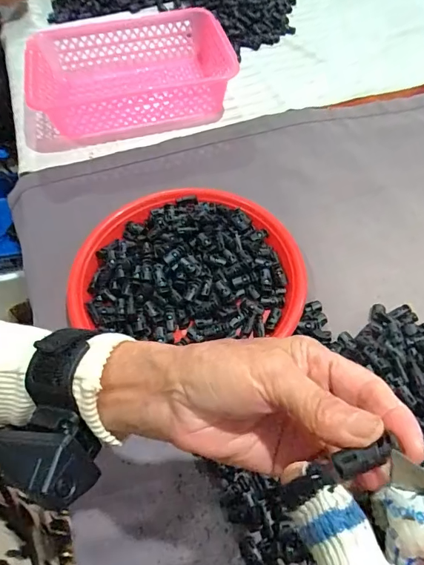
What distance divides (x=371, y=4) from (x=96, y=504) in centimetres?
98.9

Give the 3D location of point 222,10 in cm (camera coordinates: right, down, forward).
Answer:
(2.2, -55.1, 81.8)

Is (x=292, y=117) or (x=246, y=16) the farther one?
(x=246, y=16)

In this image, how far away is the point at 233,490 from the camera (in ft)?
1.24

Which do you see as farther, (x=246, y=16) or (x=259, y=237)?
(x=246, y=16)

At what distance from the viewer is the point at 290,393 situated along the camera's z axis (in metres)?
0.19

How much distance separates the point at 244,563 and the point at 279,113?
0.58m

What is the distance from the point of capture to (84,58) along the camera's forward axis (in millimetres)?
717

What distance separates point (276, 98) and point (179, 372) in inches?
22.83

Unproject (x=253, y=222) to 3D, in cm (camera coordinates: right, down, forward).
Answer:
(5.1, -7.5, 51.2)

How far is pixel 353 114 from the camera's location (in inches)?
25.74

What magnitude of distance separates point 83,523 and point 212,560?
0.11m

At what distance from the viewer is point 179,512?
371mm

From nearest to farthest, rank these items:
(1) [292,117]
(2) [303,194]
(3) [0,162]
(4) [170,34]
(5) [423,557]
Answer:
(5) [423,557], (2) [303,194], (1) [292,117], (4) [170,34], (3) [0,162]

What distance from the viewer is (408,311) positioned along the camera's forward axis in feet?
1.51

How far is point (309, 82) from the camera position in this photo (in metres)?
0.69

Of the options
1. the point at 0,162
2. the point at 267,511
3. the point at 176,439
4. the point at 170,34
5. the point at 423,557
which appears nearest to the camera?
the point at 423,557

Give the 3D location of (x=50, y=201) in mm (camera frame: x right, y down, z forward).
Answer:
(-230, -117, 589)

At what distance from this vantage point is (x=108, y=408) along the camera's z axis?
24.3cm

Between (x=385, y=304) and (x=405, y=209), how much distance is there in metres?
0.15

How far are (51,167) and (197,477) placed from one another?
465 mm

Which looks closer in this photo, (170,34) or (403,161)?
(403,161)

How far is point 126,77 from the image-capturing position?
730mm
